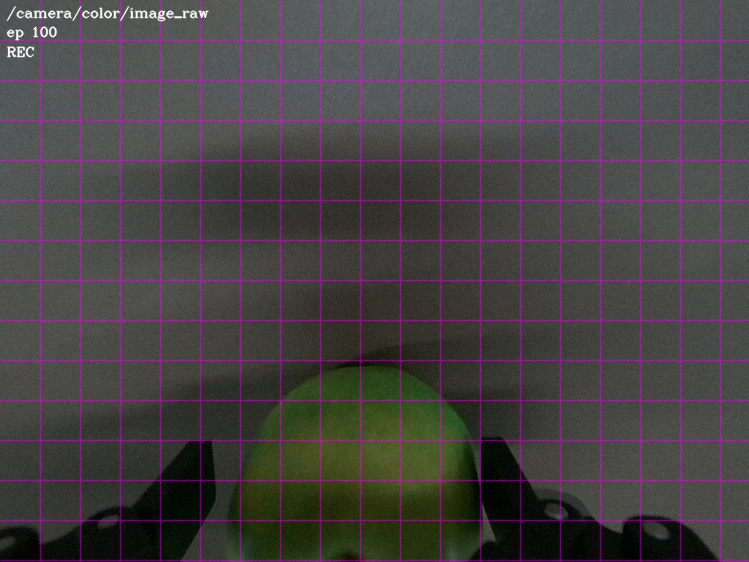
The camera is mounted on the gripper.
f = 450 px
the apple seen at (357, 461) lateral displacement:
0.2 in right.
